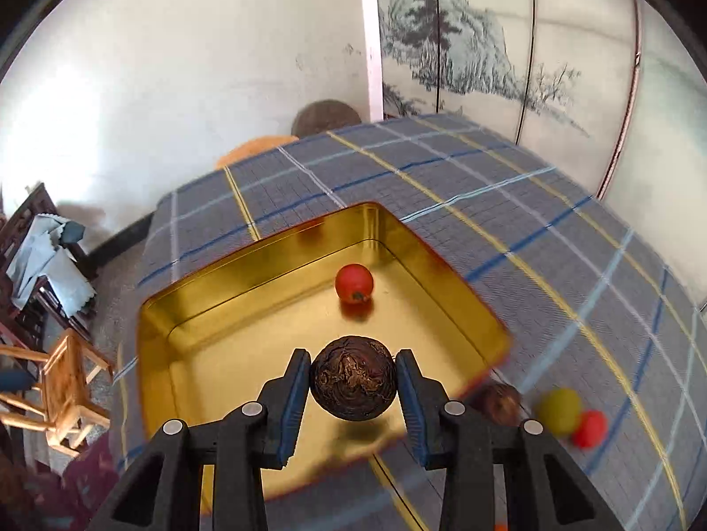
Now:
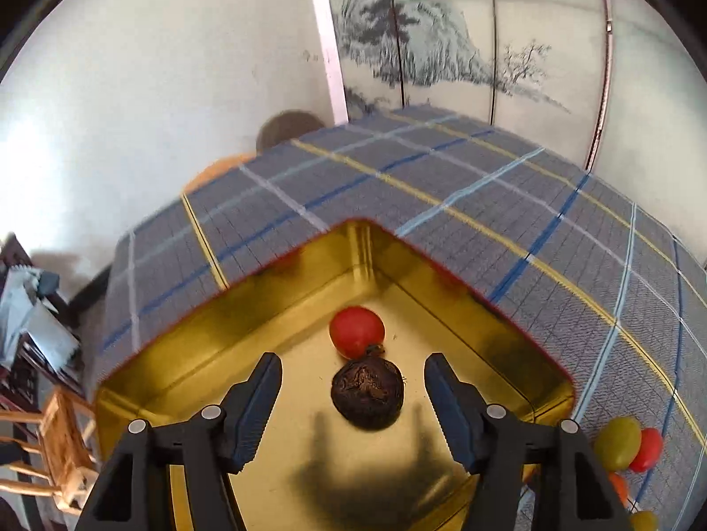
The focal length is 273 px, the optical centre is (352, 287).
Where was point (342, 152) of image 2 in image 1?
[369, 149]
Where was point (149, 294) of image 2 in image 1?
[191, 242]
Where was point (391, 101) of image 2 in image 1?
[427, 103]
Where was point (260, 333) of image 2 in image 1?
[281, 282]
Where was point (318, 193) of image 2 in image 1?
[344, 180]
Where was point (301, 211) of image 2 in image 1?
[329, 193]
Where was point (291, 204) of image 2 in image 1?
[321, 186]
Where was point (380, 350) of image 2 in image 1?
[370, 301]
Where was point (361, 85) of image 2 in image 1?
[399, 84]
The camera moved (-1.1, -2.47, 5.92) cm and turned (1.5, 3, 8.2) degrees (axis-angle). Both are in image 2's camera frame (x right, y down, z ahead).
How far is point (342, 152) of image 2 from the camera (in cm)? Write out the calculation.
Same point in image 1: (369, 149)
Lens distortion: too large to triangulate
Estimated depth ≈ 37.7 cm
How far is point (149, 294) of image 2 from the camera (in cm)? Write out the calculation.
Same point in image 1: (191, 242)
Lens distortion: too large to triangulate
Estimated depth ≈ 23.4 cm
